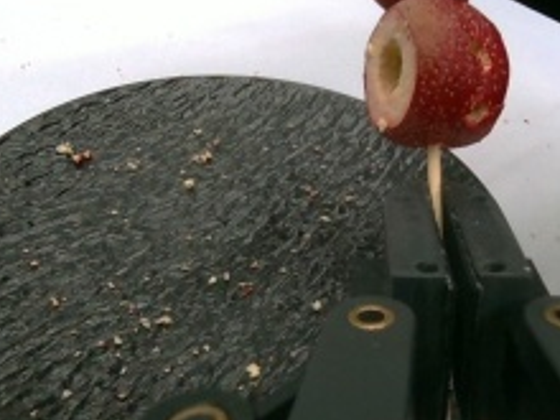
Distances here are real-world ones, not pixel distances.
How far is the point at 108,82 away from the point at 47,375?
188 millimetres

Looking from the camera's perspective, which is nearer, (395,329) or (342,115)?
(395,329)

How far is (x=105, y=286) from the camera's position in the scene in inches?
7.78

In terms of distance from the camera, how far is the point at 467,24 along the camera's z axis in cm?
8.4

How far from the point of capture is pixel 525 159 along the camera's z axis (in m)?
0.297

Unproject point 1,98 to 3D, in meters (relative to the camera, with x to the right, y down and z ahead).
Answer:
(-0.133, -0.055, 0.293)

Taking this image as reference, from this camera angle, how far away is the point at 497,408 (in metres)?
0.075

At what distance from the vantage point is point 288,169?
25.4 centimetres

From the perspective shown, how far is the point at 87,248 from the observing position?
8.19 inches

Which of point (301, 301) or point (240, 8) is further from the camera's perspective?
point (240, 8)

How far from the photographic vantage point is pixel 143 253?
21.1cm

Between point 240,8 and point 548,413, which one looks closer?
point 548,413

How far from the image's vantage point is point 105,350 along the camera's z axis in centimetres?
17.8

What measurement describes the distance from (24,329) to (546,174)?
0.255 m

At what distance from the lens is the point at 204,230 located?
0.733 feet

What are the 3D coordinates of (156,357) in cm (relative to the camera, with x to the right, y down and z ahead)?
(-3.6, 4.5, 17.8)

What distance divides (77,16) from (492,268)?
0.354 metres

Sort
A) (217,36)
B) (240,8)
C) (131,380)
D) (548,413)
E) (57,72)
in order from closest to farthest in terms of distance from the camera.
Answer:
(548,413)
(131,380)
(57,72)
(217,36)
(240,8)

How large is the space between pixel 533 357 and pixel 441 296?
16 mm

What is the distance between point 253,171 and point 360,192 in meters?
0.048

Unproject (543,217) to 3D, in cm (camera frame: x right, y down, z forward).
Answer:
(13.2, 0.4, 25.9)

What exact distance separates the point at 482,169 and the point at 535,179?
0.031 m

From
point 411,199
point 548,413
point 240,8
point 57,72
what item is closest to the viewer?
point 548,413
